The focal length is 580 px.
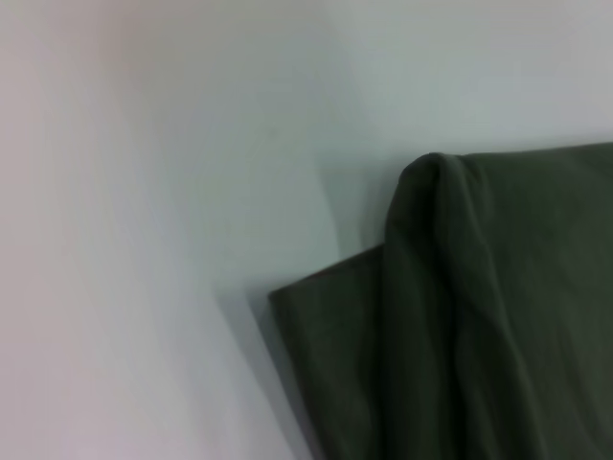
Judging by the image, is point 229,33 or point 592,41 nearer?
point 229,33

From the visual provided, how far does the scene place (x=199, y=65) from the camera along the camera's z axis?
22.7cm

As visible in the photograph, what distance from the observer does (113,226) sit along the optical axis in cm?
18.9

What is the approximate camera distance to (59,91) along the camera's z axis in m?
0.198

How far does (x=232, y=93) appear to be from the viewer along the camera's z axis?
23.0 centimetres

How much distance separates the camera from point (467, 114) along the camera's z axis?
291mm

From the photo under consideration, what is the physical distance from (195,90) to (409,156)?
9.9cm

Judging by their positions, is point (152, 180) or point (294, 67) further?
point (294, 67)

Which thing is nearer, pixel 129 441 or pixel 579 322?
pixel 129 441

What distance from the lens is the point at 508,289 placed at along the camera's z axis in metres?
0.241

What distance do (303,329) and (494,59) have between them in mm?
204

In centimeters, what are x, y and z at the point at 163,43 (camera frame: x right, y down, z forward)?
(-5.2, -7.3, 22.4)

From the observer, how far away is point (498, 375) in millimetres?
221

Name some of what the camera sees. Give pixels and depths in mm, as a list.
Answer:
- shirt (460, 327): 220 mm

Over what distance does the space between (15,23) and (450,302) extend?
184 millimetres

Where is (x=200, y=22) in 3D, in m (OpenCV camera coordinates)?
(-0.040, -0.085, 0.236)

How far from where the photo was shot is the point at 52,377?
0.165m
